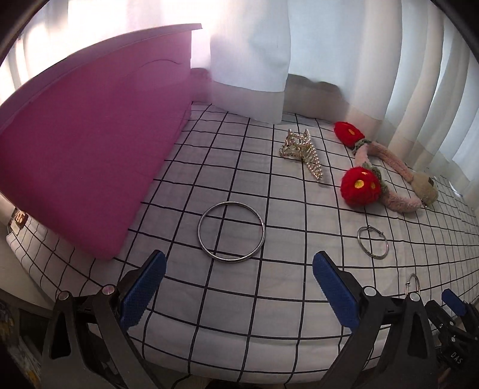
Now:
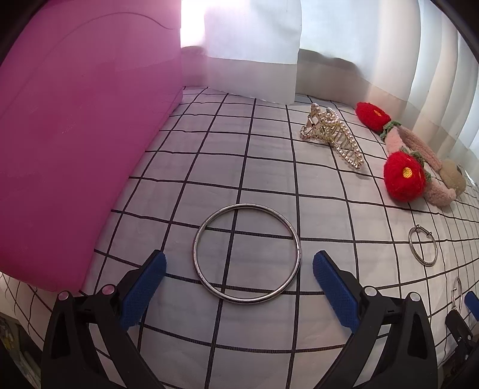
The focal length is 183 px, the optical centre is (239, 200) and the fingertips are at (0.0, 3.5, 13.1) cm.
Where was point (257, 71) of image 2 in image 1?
[251, 97]
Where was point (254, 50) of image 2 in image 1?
[249, 80]
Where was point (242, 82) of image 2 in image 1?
[239, 104]
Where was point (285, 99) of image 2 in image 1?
[273, 119]
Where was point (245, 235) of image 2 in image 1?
[230, 221]
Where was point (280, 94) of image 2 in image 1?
[269, 115]
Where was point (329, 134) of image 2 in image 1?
[302, 152]
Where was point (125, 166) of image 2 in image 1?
[150, 171]
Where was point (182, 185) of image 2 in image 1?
[191, 187]
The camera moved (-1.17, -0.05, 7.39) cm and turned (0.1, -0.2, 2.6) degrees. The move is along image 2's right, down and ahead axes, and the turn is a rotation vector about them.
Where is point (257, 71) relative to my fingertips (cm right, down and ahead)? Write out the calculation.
In image 1: (251, 97)
Lens distortion: too large to triangulate
Estimated depth: about 20.8 cm
Right of the camera: about 2.6 cm
Down from the camera: about -17.9 cm
From the fingertips = (right, down, depth) - fingertips = (2.6, -17.9, 20.8) - (0.0, 3.5, 13.1) = (2.6, -21.4, 7.7) cm
Is that point where the fingertips would close? no
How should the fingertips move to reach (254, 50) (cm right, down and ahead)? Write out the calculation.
In image 1: (249, 80)
Lens distortion: too large to triangulate
Estimated depth: about 18.0 cm
Right of the camera: about 2.0 cm
Down from the camera: about -19.8 cm
From the fingertips = (right, down, depth) - fingertips = (2.0, -19.8, 18.0) - (0.0, 3.5, 13.1) = (2.0, -23.3, 4.9) cm
Is that point where the fingertips would close? no
